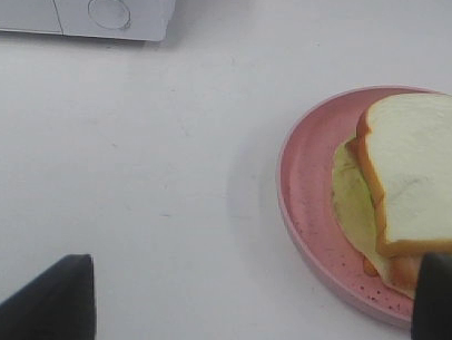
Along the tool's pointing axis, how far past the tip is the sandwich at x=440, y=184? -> ~24.7 cm.
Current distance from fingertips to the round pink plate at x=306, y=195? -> ~30.7 cm.
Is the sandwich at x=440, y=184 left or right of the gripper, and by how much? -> Right: 13.1 cm.
